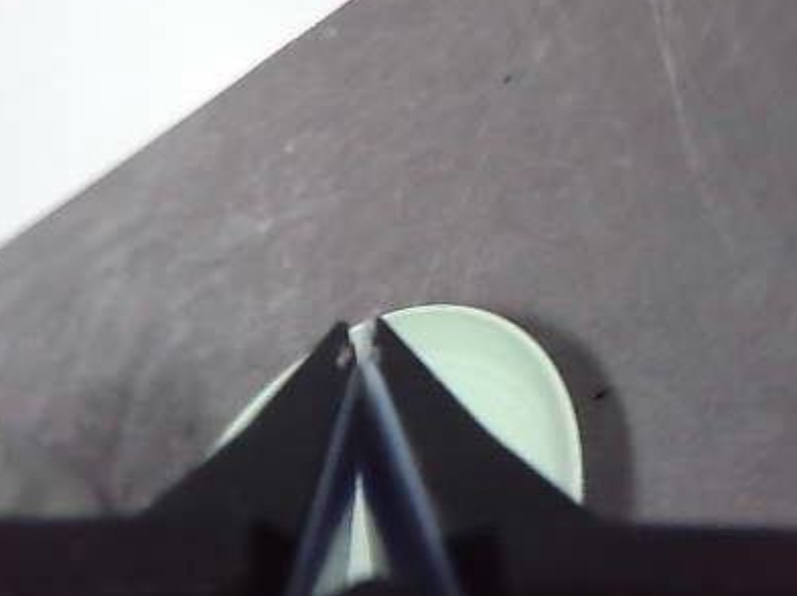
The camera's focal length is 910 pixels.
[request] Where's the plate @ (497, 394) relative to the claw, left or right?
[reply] right
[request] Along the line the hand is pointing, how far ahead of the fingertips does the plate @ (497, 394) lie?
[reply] 18.6 cm
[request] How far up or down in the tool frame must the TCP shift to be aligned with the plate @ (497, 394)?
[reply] down 14.0 cm
